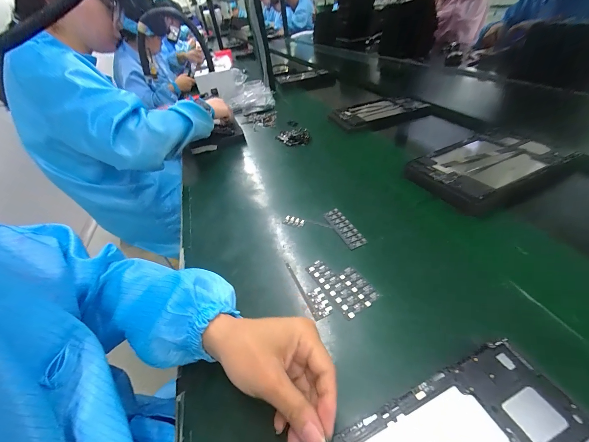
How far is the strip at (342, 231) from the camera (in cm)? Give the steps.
Endpoints: (328, 211), (360, 247)
True size ≈ 7.5 cm
Size in pixels = √((360 - 328)² + (247 - 211)²) = 48 px
Focal length ≈ 260 px
Distance from the camera = focal length · true size / size in pixels = 260 · 7.5 / 48 = 40.6 cm
